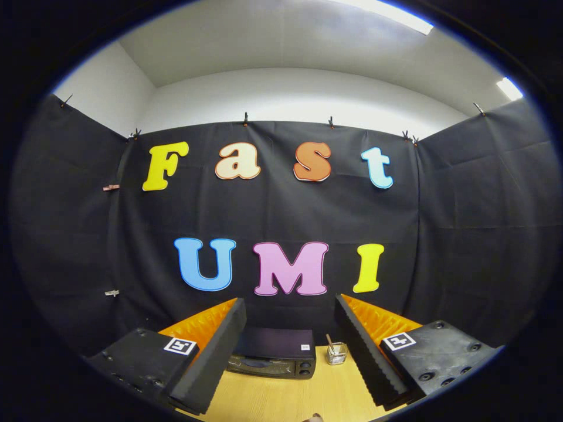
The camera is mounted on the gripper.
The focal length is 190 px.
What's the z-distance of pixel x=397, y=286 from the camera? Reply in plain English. Somewhere near 912 millimeters.
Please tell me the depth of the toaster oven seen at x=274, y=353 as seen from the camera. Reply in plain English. About 569 millimeters from the camera.
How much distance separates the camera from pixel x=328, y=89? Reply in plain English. The depth is 1168 millimeters.
